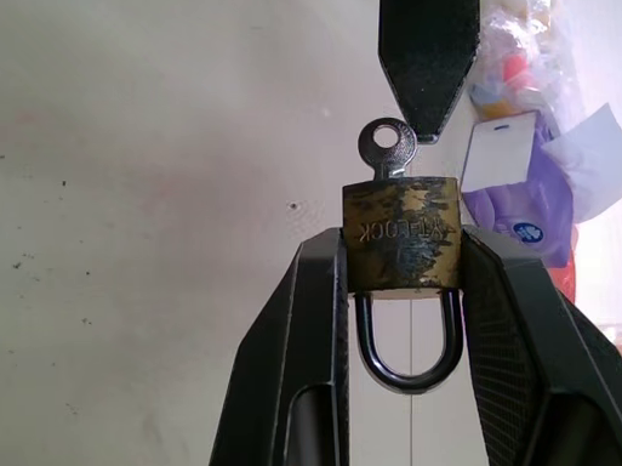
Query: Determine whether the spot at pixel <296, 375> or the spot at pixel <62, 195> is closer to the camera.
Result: the spot at pixel <296, 375>
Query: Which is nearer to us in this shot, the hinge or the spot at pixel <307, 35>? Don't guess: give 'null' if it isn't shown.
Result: null
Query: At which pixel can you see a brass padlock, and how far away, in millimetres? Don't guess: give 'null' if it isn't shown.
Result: <401, 234>, 91 mm
